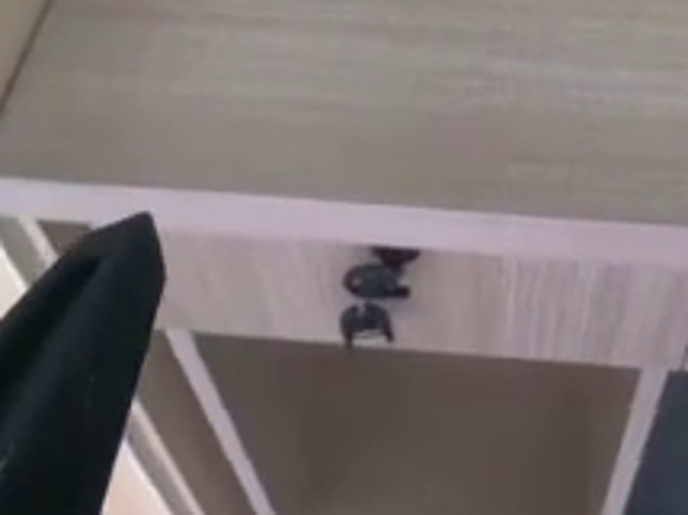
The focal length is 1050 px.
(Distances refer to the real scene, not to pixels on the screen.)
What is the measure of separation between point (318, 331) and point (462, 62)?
15.6cm

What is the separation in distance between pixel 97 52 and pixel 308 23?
0.096 m

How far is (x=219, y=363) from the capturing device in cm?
67.7

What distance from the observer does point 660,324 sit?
505mm

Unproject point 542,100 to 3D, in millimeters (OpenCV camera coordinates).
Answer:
(88, -68, 459)

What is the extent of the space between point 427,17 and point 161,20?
12.3 cm

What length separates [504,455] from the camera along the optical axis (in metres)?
1.003

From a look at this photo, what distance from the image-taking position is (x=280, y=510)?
872mm

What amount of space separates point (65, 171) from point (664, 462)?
839 mm

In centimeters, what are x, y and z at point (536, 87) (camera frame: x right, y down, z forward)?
(8.7, -7.5, 46.4)

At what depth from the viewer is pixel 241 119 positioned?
0.465m

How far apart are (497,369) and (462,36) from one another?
2.039 ft

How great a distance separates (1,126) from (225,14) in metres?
0.112

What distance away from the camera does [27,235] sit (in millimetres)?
519

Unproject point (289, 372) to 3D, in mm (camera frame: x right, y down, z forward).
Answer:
(-42, 98, 902)

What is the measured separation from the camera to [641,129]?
0.447 m

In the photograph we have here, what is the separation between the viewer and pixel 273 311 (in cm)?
53.6

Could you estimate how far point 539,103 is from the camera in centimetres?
45.8
